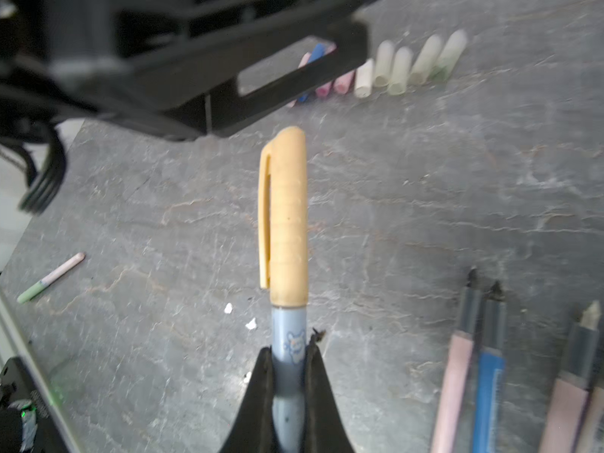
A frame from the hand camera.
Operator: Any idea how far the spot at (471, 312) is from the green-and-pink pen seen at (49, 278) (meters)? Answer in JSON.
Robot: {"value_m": 0.508}
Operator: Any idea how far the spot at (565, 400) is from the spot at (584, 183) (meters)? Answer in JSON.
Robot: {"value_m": 0.125}
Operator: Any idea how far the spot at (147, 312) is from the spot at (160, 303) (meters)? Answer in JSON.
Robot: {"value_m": 0.019}
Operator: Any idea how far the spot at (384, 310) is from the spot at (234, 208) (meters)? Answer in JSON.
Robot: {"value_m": 0.173}
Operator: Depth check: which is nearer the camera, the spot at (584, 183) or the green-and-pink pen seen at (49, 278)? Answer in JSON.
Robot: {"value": "spot at (584, 183)"}
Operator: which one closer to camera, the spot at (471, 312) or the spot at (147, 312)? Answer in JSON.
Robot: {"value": "spot at (471, 312)"}
